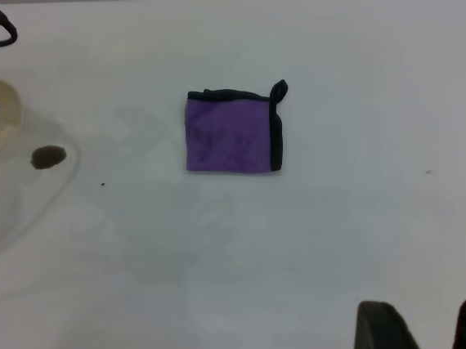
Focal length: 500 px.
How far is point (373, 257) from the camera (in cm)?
51.4
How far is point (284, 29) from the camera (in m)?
0.69
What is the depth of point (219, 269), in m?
0.52
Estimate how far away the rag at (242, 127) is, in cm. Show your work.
Physical size ≈ 11.8 cm
Opposite edges: (185, 127), (281, 127)
Size in pixels = 281 - 185 = 96 px
Distance = focal length · physical size / size in pixels = 500 · 11.8 / 96 = 61.5 cm
